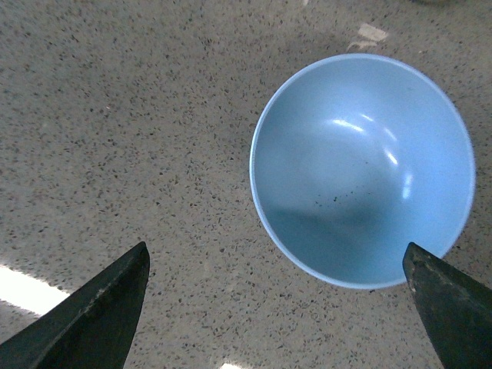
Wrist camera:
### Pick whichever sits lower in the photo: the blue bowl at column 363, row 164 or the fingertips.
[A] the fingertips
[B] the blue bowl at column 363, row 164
A

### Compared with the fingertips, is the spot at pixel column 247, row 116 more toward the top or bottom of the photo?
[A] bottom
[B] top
B

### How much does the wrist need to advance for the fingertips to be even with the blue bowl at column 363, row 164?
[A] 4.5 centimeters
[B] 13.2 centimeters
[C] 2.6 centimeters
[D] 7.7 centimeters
B

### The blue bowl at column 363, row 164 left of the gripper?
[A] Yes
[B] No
B

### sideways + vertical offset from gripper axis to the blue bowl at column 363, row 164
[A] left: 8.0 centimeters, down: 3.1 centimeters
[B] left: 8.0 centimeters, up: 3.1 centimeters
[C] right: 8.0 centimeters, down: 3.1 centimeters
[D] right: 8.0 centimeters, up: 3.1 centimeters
C

